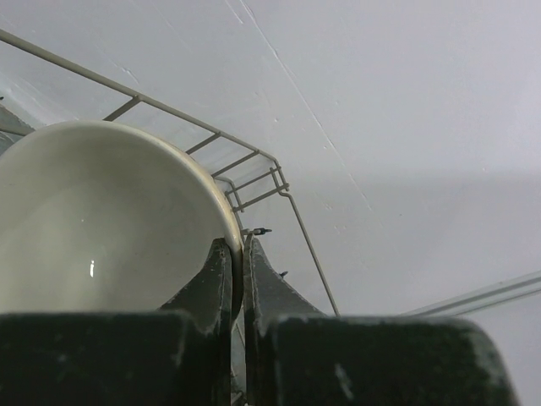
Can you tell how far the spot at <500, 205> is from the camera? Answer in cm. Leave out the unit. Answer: 57.7
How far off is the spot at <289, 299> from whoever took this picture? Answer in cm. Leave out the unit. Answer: 8.5
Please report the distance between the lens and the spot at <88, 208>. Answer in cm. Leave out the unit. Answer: 16.5
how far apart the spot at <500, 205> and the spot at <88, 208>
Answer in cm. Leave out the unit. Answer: 59.7
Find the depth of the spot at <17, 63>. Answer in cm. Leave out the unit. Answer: 34.2
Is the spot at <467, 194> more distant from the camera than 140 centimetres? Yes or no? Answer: No.
